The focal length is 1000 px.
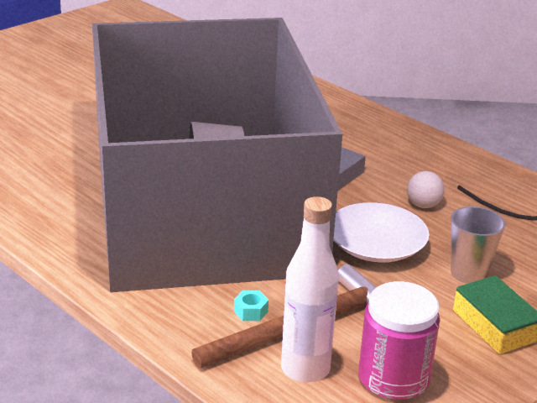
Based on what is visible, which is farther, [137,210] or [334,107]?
[334,107]

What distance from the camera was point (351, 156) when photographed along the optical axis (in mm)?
1598

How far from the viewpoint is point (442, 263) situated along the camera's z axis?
1409mm

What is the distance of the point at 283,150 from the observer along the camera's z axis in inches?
49.38

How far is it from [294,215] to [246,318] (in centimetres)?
15.0

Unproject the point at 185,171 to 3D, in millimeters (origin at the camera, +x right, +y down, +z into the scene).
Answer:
(-103, -37, 1245)

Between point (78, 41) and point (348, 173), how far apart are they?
746 millimetres

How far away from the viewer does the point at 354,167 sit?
1.585 meters

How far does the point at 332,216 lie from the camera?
132.1 centimetres

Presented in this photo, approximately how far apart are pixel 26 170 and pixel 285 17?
90.80 inches

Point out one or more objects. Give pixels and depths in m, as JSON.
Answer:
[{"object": "jar", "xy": [398, 340], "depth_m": 1.113}, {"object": "cup", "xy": [474, 247], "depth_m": 1.328}]

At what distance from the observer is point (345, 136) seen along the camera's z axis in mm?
1725

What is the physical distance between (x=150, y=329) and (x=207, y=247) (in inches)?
5.25

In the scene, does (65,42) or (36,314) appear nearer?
(65,42)

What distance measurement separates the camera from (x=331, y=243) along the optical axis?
1344 mm

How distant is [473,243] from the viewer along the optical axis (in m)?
1.324

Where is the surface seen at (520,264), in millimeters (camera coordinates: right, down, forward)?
(358, 89, 1414)

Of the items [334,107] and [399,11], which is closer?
[334,107]
